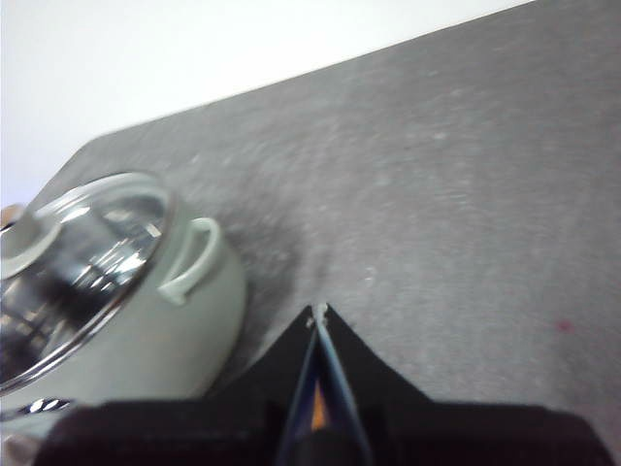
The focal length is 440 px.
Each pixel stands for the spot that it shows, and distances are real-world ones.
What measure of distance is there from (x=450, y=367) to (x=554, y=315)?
0.270 feet

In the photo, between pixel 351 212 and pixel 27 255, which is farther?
pixel 351 212

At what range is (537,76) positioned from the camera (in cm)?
50.4

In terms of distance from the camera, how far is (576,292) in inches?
12.49

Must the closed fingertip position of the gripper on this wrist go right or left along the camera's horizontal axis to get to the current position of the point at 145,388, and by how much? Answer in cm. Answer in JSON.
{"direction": "left", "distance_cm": 12.9}

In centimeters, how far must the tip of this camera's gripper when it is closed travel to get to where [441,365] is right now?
22.2

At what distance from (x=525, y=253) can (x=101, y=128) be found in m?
0.959

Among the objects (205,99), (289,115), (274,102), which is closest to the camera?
(289,115)

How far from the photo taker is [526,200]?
391mm

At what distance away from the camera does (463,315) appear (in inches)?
13.46

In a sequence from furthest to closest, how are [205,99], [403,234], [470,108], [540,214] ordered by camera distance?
[205,99] > [470,108] > [403,234] > [540,214]

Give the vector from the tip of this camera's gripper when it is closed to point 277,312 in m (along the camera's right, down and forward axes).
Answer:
(-0.040, 0.052, 0.291)

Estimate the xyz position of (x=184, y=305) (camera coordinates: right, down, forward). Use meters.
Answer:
(-0.103, 0.057, 0.338)

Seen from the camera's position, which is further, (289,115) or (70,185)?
(70,185)

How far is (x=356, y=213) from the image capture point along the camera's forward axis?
1.559 feet

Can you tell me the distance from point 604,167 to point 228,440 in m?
0.426

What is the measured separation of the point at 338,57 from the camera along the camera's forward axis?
75.6 cm

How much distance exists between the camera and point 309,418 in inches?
4.15

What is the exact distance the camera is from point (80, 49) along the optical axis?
0.848 metres

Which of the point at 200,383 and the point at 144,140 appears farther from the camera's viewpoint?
the point at 144,140

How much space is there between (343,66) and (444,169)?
36.4 centimetres

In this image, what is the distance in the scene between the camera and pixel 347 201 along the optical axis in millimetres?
494

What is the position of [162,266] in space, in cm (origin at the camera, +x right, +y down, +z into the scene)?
(-11.6, 2.6, 32.6)

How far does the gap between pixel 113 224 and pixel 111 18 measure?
521mm

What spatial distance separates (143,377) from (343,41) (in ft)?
2.016

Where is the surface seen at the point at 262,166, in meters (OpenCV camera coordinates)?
(-0.080, -0.093, 0.625)

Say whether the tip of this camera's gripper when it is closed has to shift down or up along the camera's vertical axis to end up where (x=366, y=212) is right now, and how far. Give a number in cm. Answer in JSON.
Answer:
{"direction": "up", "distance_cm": 4.7}
